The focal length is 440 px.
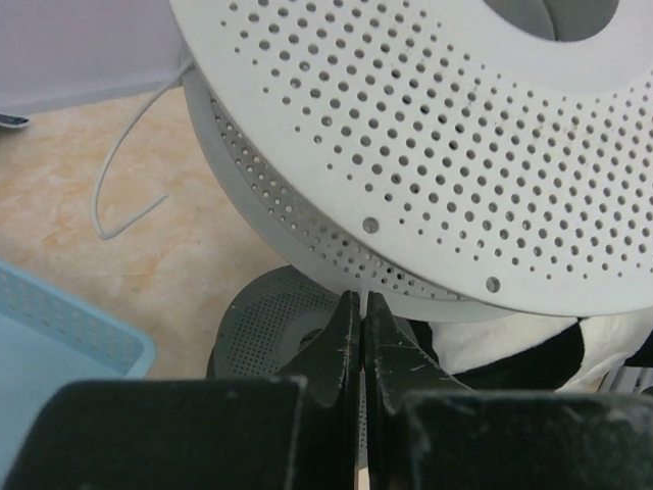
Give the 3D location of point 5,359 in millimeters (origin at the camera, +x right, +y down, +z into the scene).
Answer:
(-265, 95, 386)

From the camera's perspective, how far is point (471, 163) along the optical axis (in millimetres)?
100

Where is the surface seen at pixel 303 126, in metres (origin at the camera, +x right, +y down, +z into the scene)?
(-0.005, -0.026, 0.098)

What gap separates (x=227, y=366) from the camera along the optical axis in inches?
14.71

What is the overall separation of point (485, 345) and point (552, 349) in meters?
0.066

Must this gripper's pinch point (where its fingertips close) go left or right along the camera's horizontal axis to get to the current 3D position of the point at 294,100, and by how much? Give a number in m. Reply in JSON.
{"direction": "left", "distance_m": 0.020}

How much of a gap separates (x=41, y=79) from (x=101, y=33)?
0.091m

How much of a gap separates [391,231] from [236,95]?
45 millimetres

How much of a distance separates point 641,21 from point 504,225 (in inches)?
3.17

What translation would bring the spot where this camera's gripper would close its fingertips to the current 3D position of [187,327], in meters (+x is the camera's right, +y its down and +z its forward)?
(-0.151, 0.063, 0.304)

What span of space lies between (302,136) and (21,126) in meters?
0.540

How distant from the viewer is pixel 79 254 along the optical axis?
0.463 metres

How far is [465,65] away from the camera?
106 mm

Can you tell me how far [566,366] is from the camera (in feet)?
1.341

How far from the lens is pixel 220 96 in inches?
3.83

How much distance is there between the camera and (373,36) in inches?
4.14

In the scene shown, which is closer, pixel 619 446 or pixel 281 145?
pixel 619 446

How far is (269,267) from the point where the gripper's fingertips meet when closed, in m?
0.383

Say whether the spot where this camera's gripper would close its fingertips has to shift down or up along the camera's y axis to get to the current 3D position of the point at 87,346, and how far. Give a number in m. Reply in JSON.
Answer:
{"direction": "down", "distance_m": 0.067}

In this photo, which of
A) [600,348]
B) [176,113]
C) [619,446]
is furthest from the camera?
[176,113]

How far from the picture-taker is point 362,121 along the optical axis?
0.328ft

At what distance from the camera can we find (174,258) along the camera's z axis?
493mm

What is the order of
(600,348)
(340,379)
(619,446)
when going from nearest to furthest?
1. (619,446)
2. (340,379)
3. (600,348)

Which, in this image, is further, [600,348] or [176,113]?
[176,113]

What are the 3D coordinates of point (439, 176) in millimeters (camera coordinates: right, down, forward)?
(26, -16, 100)

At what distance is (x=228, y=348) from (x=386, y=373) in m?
0.323

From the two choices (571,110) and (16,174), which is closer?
(571,110)
